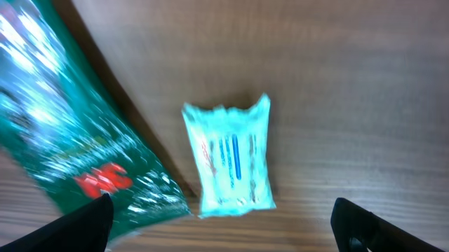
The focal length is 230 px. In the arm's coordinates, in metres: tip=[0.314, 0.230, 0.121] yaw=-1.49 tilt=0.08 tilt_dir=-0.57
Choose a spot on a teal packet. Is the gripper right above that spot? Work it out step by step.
Teal packet: at (226, 131)
Spot straight below the gripper: (216, 119)
Gap right in the image ~ 0.008 m
Gap up in the image ~ -0.009 m
Image right, in the arm's axes = (cos(yaw), sin(yaw)) = (cos(-1.49), sin(-1.49)) = (0.081, -0.997)
Image up, in the arm's axes = (-sin(yaw), cos(yaw)) = (0.997, 0.081)
Move = gap right * image right + gap up * image up = 0.008 * (0.081, -0.997) + (-0.009) * (0.997, 0.081) = (-0.008, -0.009) m
Target = tip + move = (0.314, 0.230) + (-0.008, -0.009) = (0.306, 0.221) m
Distance to move = sqrt((-0.008)**2 + (-0.009)**2) = 0.012 m
Lined up (within 0.02 m)? 0.012 < 0.02, so yes
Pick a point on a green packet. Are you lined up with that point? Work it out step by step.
Green packet: at (78, 149)
Spot straight below the gripper: (216, 119)
Gap right in the image ~ -0.131 m
Gap up in the image ~ -0.033 m
Image right, in the arm's axes = (cos(yaw), sin(yaw)) = (cos(-1.49), sin(-1.49)) = (0.081, -0.997)
Image up, in the arm's axes = (-sin(yaw), cos(yaw)) = (0.997, 0.081)
Move = gap right * image right + gap up * image up = -0.131 * (0.081, -0.997) + (-0.033) * (0.997, 0.081) = (-0.044, 0.128) m
Target = tip + move = (0.314, 0.230) + (-0.044, 0.128) = (0.270, 0.358) m
Distance to move = sqrt((-0.044)**2 + 0.128**2) = 0.135 m
Lined up (within 0.02 m)? 0.135 >= 0.02, so no
